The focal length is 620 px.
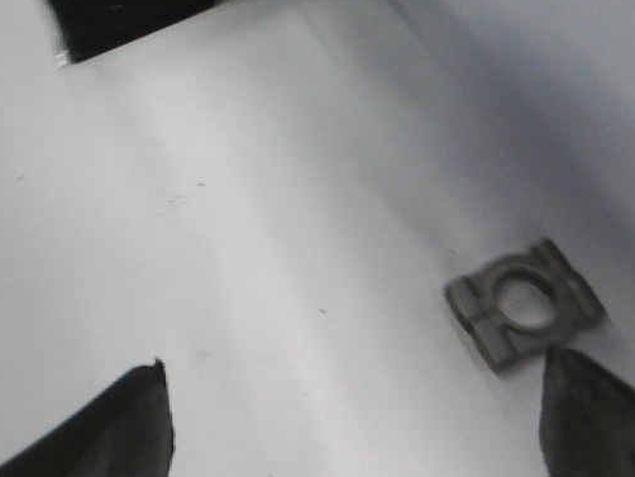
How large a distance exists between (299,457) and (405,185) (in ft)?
0.437

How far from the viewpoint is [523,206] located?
286mm

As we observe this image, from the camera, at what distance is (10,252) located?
0.307 meters

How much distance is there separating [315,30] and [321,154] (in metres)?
0.086

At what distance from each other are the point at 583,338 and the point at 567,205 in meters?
0.064

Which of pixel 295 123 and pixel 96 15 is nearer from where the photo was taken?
pixel 295 123

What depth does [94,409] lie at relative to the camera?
97mm

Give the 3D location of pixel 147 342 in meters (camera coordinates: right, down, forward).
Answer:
(-0.074, 0.045, 0.277)

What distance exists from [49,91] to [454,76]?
0.731 ft

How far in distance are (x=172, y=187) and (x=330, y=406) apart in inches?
5.34

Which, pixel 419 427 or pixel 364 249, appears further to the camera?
pixel 364 249

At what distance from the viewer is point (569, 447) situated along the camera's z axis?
0.102m

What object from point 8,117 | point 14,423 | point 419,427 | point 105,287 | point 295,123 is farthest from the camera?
point 8,117

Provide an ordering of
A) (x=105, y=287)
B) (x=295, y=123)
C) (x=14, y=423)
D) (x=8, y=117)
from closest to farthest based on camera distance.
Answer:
(x=14, y=423) < (x=105, y=287) < (x=295, y=123) < (x=8, y=117)

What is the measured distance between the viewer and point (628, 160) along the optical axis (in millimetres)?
291

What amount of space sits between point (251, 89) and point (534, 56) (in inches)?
6.00

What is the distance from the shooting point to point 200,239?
29.8 cm

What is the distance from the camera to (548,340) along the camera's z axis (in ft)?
0.811

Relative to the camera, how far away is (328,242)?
290mm

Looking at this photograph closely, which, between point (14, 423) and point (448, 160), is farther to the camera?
point (448, 160)

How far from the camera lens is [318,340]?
268 millimetres

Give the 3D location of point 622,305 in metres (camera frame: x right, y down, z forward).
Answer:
(0.129, 0.028, 0.259)

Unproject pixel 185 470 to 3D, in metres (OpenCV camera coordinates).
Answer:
(-0.052, 0.091, 0.250)
